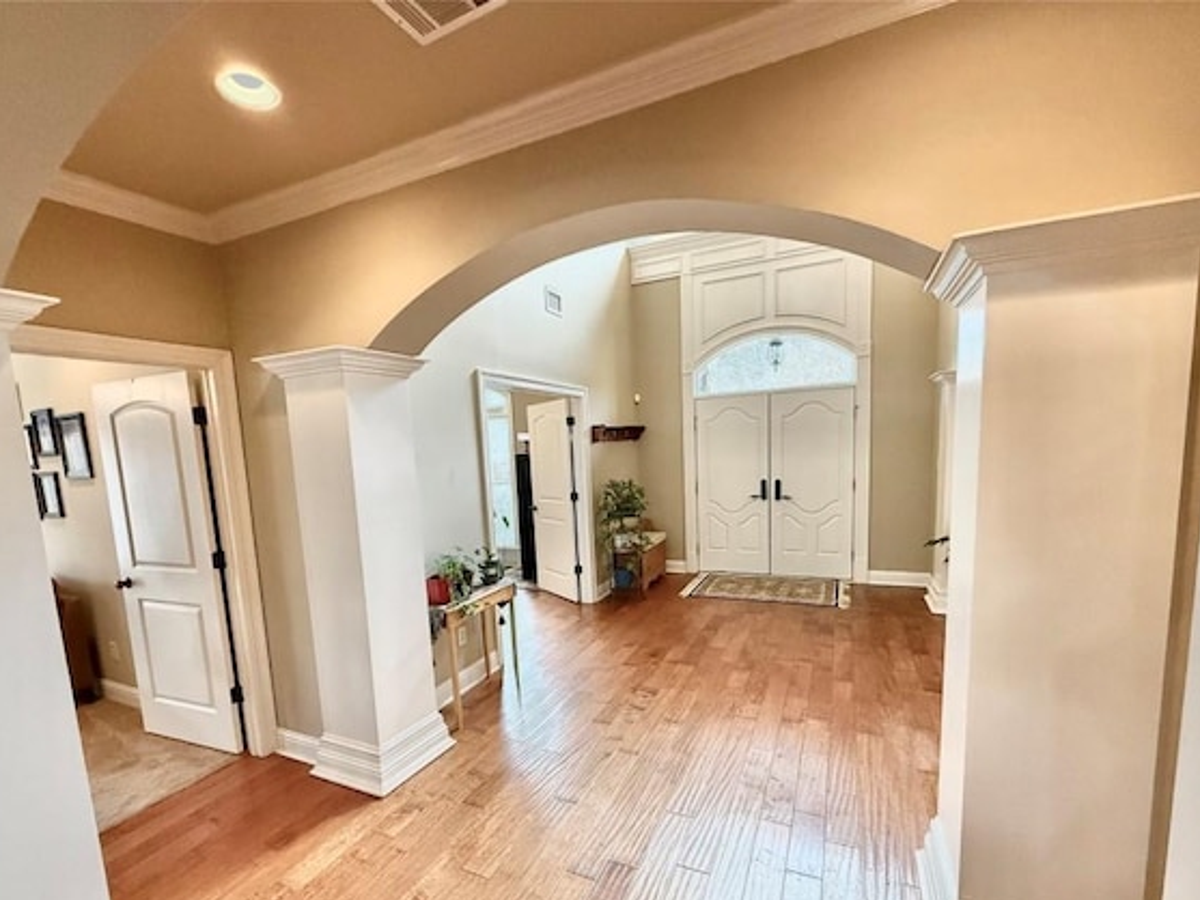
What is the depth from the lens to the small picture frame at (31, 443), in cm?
343.9
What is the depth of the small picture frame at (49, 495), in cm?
347.9
